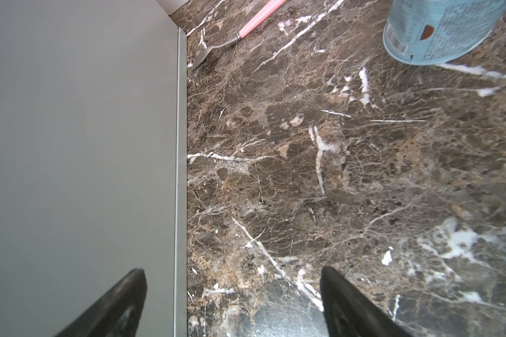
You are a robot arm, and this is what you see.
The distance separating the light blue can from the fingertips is 22.1 cm.
